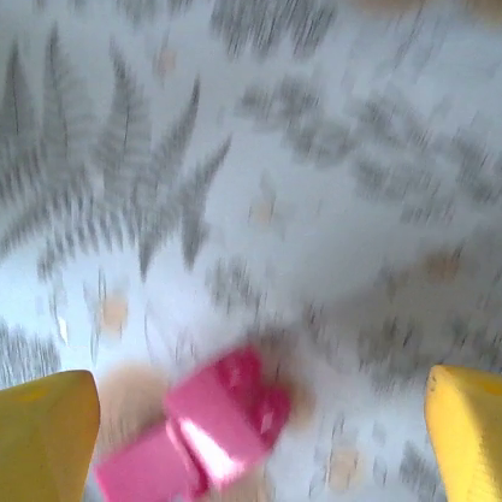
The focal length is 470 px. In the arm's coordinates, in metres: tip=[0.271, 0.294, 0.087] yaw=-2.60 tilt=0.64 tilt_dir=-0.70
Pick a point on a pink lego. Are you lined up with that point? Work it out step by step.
Pink lego: at (226, 418)
Spot straight below the gripper: (309, 348)
Offset right in the image ≈ -0.021 m
Offset up in the image ≈ -0.017 m
Image right, in the arm's axes = (cos(yaw), sin(yaw)) = (cos(-2.60), sin(-2.60)) = (-0.857, -0.516)
Image up, in the arm's axes = (-sin(yaw), cos(yaw)) = (0.516, -0.857)
Move = offset right × image right + offset up × image up = -0.021 × (-0.857, -0.516) + (-0.017) × (0.516, -0.857) = (0.009, 0.025) m
New position = tip + move = (0.271, 0.294) + (0.009, 0.025) = (0.280, 0.319) m
Distance to move = √(0.009² + 0.025²) = 0.027 m
Lined up (within 0.02 m)? 0.027 ≥ 0.02, so no
